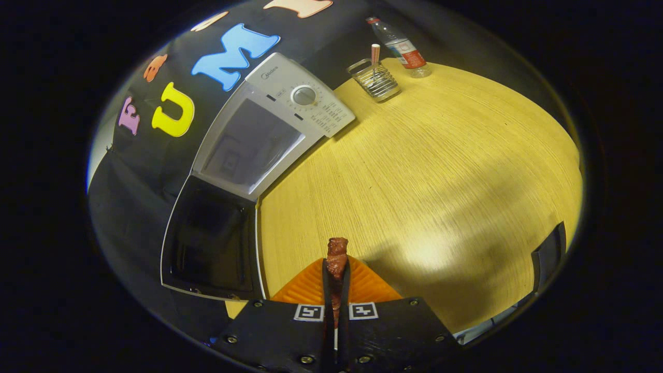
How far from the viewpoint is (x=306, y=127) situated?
0.321m

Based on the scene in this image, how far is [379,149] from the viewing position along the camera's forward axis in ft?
0.872

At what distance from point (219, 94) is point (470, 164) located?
33.20 inches

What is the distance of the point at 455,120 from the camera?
0.612ft

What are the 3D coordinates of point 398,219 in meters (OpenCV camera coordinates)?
(0.081, 0.039, 0.207)

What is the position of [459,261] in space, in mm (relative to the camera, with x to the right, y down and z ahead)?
(136, 86, 136)

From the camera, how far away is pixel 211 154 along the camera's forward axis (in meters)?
0.306

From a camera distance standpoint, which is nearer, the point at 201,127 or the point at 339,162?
the point at 339,162

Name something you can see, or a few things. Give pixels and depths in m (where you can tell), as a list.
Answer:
- wire rack [374, 80]
- wooden table [440, 171]: 0.187 m
- microwave [269, 124]: 0.302 m
- food [337, 256]
- plastic bottle [401, 46]

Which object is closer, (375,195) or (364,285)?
(364,285)

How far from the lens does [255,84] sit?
197 millimetres

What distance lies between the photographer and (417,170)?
21.0 centimetres

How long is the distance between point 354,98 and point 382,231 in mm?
383

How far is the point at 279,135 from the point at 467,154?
350mm

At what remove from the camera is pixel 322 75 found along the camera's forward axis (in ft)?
1.446

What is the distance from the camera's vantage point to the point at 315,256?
10.82 inches

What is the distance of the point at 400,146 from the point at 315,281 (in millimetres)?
237
